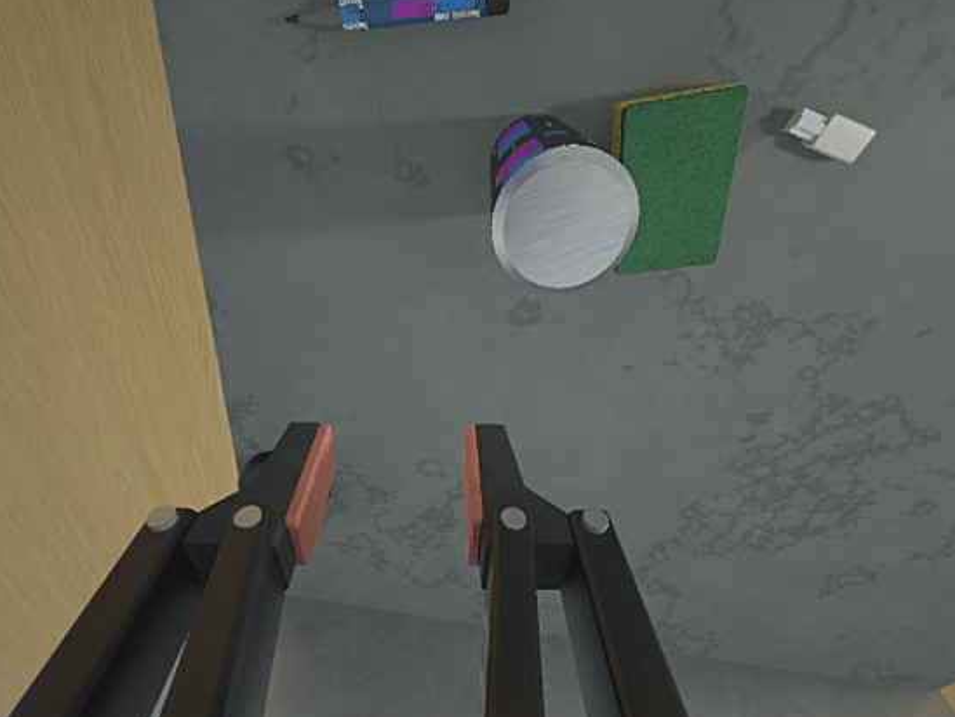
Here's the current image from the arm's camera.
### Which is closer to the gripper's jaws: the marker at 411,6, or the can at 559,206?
can

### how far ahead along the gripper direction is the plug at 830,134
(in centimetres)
18.6

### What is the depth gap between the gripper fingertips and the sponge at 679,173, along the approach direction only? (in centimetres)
18.0

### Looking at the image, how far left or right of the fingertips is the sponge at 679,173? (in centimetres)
right by 14.2

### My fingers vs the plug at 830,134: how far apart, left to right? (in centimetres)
right by 22.3

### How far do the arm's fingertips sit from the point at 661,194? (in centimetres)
22.7

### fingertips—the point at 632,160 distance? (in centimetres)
21.9

